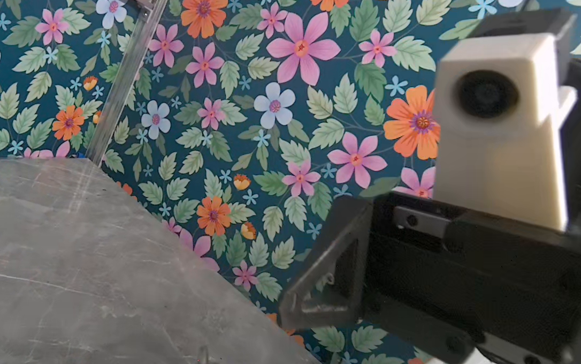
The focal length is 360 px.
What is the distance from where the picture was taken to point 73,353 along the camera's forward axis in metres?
0.388

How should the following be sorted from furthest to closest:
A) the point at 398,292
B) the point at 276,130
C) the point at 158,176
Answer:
the point at 158,176, the point at 276,130, the point at 398,292

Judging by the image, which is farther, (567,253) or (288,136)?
(288,136)

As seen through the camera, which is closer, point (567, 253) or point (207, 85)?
point (567, 253)

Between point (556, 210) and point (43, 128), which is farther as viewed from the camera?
point (43, 128)

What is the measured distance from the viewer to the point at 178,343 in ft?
1.678

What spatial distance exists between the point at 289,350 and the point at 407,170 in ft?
1.217

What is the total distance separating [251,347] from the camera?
614 millimetres

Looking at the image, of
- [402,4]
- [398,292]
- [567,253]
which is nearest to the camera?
[567,253]

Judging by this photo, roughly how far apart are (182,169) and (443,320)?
2.365ft

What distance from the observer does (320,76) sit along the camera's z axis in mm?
737

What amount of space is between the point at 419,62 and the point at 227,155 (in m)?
0.398

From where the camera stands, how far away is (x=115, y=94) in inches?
32.84

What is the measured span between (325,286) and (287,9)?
0.662 meters

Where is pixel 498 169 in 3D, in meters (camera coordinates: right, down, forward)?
(0.087, -0.005, 0.183)

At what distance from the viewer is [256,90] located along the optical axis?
771 mm

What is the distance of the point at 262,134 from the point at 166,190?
274 mm

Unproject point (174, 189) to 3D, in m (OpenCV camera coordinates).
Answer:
(-0.287, 0.018, 0.837)

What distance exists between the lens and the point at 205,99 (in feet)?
2.629

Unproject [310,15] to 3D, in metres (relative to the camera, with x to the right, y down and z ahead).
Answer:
(0.030, -0.305, 0.731)

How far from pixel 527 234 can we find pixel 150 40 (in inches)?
33.64

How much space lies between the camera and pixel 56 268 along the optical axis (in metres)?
0.475

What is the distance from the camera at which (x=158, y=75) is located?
829mm
